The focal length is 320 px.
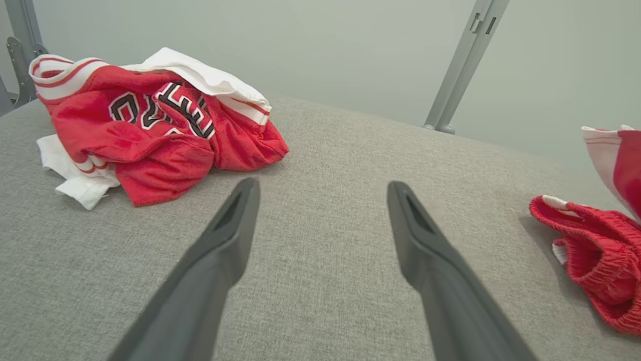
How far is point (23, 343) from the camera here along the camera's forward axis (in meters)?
0.153

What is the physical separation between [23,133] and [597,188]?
65.0cm

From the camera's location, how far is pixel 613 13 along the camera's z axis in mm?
609

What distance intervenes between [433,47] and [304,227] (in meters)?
0.578

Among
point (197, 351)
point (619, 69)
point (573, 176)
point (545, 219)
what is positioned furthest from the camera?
point (619, 69)

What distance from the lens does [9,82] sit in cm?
66.7

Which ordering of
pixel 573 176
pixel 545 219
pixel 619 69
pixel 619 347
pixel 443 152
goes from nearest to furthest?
pixel 619 347 → pixel 545 219 → pixel 443 152 → pixel 573 176 → pixel 619 69

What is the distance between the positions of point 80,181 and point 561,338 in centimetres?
34.7

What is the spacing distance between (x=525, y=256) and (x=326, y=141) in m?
0.212

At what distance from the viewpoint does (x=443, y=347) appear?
0.066 meters

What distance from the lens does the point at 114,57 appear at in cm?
70.6

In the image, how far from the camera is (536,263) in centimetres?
26.1

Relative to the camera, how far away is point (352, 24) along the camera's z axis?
643mm

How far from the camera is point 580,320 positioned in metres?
0.227

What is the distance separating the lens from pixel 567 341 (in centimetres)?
21.2

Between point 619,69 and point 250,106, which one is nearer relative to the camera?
point 250,106

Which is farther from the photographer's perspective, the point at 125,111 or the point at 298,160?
the point at 298,160

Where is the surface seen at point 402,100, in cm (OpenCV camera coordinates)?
(18.6, -18.4, 73.1)

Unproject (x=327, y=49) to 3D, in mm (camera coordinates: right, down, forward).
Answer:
(14, -280, 675)

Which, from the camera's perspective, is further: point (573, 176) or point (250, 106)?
point (573, 176)

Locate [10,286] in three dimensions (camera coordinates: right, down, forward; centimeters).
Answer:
(-17.8, 6.1, 17.1)

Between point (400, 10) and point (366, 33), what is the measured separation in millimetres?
76
